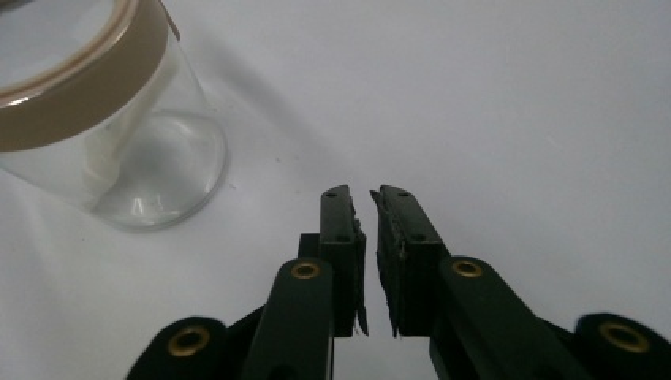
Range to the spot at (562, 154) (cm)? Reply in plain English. By my estimate, the spot at (562, 154) is 18.5 centimetres from the camera.
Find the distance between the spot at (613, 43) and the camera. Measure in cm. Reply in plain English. The spot at (613, 43) appears at a camera distance of 21.9 centimetres.
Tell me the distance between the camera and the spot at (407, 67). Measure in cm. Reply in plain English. The spot at (407, 67) appears at a camera distance of 21.2 centimetres.
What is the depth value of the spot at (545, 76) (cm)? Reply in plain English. The distance between the lens and the spot at (545, 76) is 20.8 centimetres.
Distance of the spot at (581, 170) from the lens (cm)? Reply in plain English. The range from the camera to the spot at (581, 170) is 18.0 centimetres.
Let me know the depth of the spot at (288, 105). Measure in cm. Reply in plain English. The camera sees the spot at (288, 105) at a depth of 20.1 centimetres.
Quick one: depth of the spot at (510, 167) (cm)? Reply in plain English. In this image, the depth of the spot at (510, 167) is roughly 18.2 centimetres.
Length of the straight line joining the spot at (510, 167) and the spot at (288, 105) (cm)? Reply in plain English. The Euclidean distance from the spot at (510, 167) to the spot at (288, 105) measures 12.7 centimetres.
